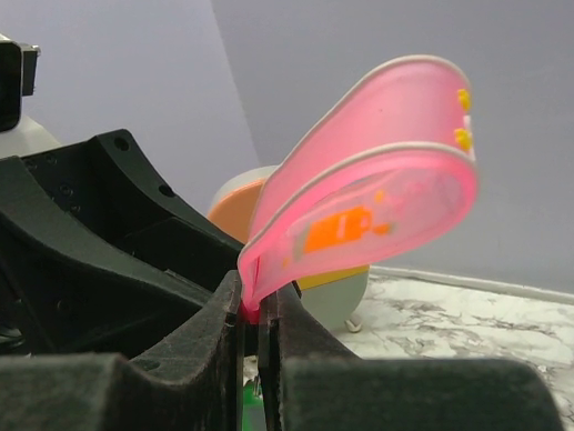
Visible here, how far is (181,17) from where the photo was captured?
878 millimetres

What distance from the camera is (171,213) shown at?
191 mm

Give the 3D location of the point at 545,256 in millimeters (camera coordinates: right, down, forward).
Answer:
(369, 58, 627)

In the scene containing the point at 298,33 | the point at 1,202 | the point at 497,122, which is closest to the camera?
the point at 1,202

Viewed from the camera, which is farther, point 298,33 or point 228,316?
point 298,33

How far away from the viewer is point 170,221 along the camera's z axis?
0.628 ft

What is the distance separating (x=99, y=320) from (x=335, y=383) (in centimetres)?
15.6

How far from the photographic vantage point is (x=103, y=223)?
20.3 centimetres

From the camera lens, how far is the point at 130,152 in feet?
0.685

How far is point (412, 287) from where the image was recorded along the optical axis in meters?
0.735

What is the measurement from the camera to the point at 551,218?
603 millimetres

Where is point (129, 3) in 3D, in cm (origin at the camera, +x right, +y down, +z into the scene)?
(-29.3, -39.3, 80.6)

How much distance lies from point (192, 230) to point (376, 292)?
606 mm

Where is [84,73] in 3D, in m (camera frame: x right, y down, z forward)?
(-0.353, -0.247, 0.754)

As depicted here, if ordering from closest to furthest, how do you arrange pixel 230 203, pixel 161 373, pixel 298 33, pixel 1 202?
pixel 161 373
pixel 1 202
pixel 230 203
pixel 298 33

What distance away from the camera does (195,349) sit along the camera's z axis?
3.17 inches

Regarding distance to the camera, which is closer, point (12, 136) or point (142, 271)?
point (142, 271)

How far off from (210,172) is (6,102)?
0.739 metres

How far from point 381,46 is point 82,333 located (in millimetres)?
650

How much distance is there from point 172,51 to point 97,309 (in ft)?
2.627

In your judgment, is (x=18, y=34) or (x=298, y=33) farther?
(x=298, y=33)

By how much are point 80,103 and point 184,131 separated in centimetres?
20.4

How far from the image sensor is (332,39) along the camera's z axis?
750 millimetres
